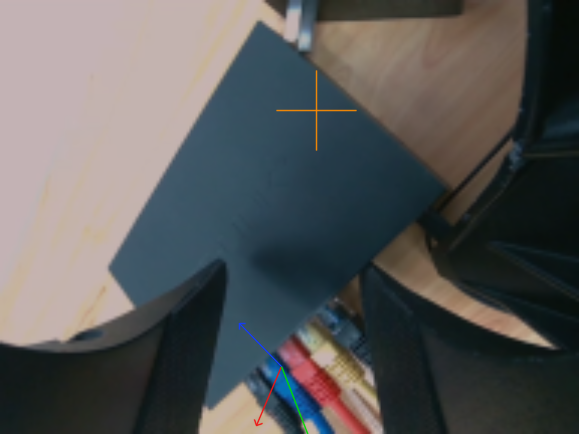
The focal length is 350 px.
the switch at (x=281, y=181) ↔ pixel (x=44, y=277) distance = 24.8 cm.
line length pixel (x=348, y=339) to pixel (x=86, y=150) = 21.1 cm.
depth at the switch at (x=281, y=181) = 14.4 cm.
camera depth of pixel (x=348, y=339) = 14.9 cm.
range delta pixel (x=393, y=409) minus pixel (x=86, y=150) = -14.2 cm.
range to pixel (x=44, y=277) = 28.2 cm.
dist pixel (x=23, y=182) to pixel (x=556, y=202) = 34.1 cm.
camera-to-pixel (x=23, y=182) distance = 27.7 cm.
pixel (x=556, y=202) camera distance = 6.5 cm.
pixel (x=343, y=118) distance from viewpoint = 13.0 cm.
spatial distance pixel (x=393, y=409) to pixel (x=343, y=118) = 9.6 cm.
